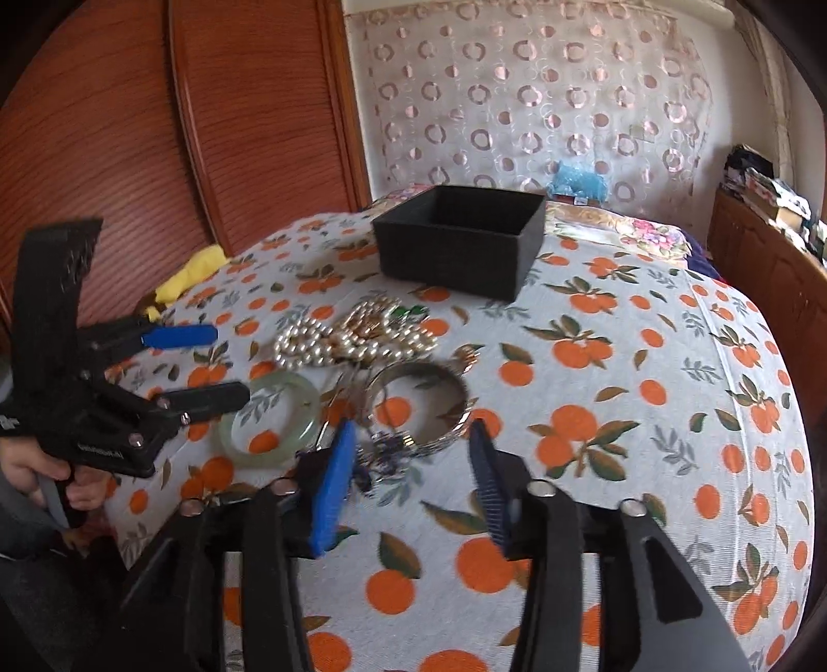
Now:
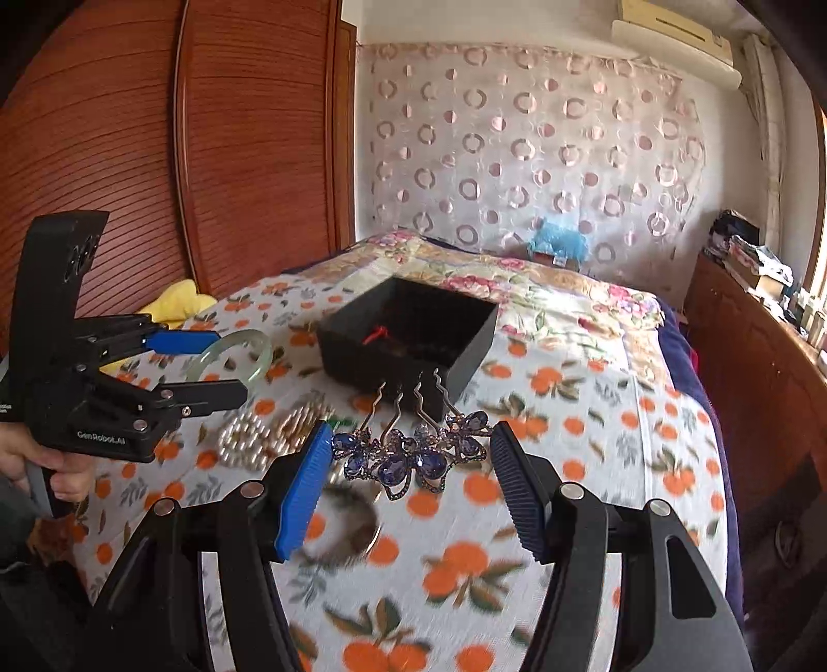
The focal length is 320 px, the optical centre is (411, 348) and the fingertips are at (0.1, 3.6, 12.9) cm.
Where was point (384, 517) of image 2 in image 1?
[476, 391]
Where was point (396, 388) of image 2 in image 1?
[462, 274]
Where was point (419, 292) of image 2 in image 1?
[467, 194]
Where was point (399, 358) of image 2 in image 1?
[465, 233]
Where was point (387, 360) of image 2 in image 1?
[454, 237]
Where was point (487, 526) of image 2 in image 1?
[586, 389]
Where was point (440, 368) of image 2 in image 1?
[507, 237]
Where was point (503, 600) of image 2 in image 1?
[623, 465]
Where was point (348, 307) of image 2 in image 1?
[399, 207]
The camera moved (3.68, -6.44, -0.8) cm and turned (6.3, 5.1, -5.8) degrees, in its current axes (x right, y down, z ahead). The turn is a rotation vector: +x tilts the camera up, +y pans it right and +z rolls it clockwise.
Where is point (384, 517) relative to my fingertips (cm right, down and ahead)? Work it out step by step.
In image 1: (476, 391)
Lens distortion: too large to triangulate
Depth ≈ 18.9 cm
Right of the camera ≈ -1.8 cm
Down from the camera ≈ 11.1 cm
Offset = (right, down, depth) - fingertips = (-1.8, 11.1, 18.9) - (0.1, 3.6, 12.9) = (-1.9, 7.5, 6.0) cm
Would the fingertips close on that exact spot? no
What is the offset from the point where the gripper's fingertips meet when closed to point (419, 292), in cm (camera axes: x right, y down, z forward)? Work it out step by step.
In image 1: (467, 194)
Lens distortion: too large to triangulate
Depth ≈ 34.7 cm
Right of the camera = (x - centre x) * depth / focal length = (419 - 411) * 34.7 / 320 = 0.9 cm
Down from the camera = (y - centre y) * depth / focal length = (292 - 348) * 34.7 / 320 = -6.1 cm
Offset = (right, down, depth) - fingertips = (0.9, -6.1, 34.7) - (0.1, 3.6, 12.9) = (0.8, -9.7, 21.8) cm
Would the fingertips close on that exact spot? no
